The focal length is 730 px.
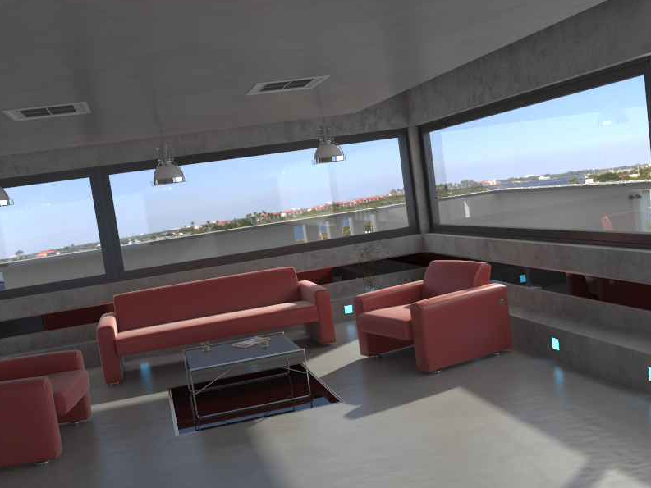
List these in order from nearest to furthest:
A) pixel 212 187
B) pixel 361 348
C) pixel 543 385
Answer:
pixel 543 385
pixel 361 348
pixel 212 187

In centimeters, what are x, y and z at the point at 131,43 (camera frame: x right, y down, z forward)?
(-94, -97, 352)

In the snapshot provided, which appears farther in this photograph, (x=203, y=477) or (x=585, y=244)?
(x=585, y=244)

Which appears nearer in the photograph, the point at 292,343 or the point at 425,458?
the point at 425,458

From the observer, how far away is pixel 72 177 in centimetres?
914

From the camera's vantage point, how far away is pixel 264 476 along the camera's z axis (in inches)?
186

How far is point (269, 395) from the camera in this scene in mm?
6617

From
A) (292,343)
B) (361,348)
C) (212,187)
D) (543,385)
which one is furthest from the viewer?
(212,187)

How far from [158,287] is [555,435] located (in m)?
5.29

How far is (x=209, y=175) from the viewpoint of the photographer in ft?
31.6

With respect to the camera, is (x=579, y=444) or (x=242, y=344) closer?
(x=579, y=444)

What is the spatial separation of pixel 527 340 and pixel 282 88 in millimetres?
3373

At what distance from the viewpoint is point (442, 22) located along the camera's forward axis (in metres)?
4.14

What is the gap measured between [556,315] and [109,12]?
211 inches

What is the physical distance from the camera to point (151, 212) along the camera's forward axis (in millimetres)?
9463

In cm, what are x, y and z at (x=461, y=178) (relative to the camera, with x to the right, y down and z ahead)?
(171, -82, 924)

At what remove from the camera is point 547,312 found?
23.7 ft

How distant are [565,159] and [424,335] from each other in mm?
2184

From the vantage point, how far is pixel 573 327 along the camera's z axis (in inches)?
254

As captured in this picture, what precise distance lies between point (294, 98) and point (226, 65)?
7.21 ft

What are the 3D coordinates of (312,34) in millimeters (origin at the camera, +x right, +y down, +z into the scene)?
(-72, -1125, 3936)

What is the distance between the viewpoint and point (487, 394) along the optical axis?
230 inches

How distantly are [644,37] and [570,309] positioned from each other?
8.49 feet
